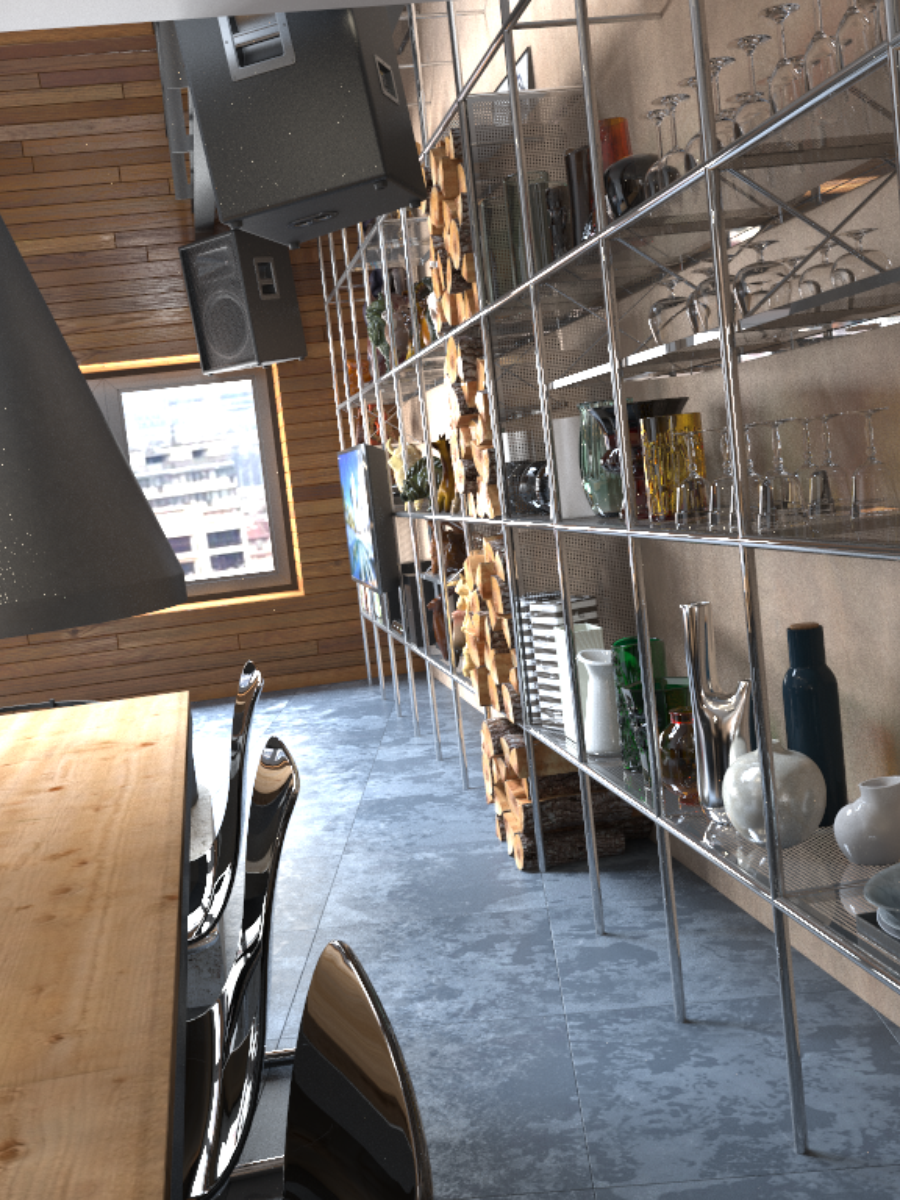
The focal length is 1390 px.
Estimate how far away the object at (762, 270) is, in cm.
220.2
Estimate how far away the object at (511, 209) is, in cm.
381.5
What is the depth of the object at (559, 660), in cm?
375.0
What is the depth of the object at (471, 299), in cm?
417.1
